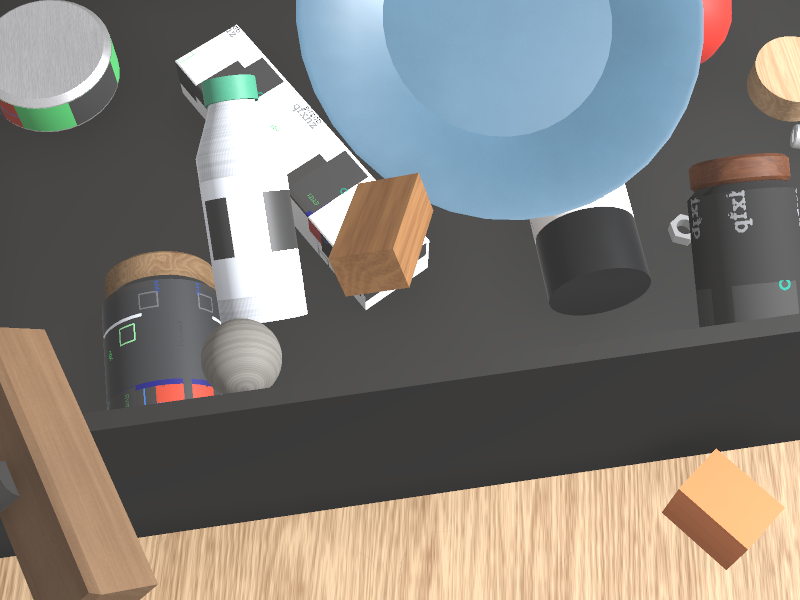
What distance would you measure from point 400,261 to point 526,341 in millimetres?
158

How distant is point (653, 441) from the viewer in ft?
2.173

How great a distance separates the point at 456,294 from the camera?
739 mm

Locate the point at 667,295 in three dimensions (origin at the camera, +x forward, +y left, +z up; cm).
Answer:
(74.0, -16.3, 0.3)

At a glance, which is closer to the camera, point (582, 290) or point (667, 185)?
point (582, 290)

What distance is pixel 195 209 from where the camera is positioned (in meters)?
0.764

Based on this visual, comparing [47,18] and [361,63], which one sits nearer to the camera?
[361,63]

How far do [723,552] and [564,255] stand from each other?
0.604 ft

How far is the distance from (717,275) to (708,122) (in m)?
0.154

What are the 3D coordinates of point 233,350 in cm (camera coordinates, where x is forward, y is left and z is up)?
(62.6, 8.6, -2.6)

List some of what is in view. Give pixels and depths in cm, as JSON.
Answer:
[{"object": "jar", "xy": [744, 238], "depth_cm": 67.4}, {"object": "can", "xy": [55, 65], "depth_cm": 76.8}]

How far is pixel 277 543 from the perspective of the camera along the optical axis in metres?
0.675

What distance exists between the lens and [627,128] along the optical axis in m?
0.670

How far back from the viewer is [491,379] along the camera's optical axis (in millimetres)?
541

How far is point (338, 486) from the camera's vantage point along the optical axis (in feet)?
2.125

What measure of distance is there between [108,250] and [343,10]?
0.712 feet

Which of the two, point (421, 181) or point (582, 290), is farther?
point (582, 290)

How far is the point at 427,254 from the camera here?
2.394ft
